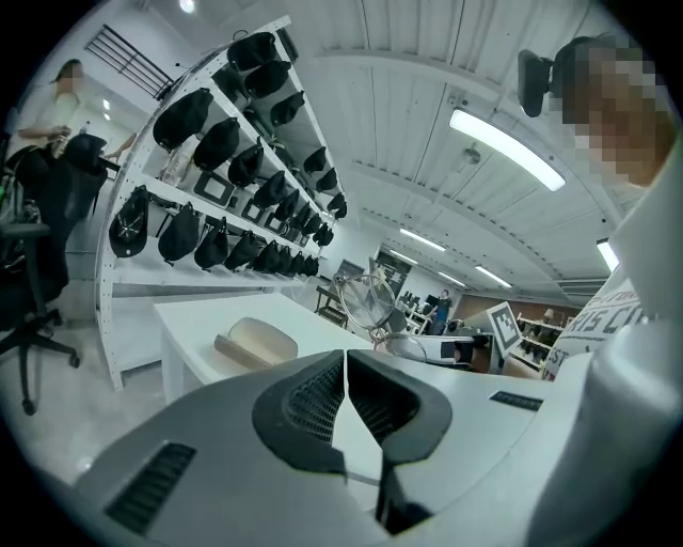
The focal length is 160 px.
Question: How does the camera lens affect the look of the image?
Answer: It gives a wide fisheye view with curved lines and dark corners.

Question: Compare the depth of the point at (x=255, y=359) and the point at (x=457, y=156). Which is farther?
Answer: point at (x=457, y=156)

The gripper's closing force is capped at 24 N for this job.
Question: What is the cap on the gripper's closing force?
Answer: 24 N

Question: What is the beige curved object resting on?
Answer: It is resting on a white table.

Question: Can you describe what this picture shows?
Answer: A fisheye view past a dark gripper shows a workshop-like room with a white table, tall white shelves lined with black bag-like items, and a few people around.

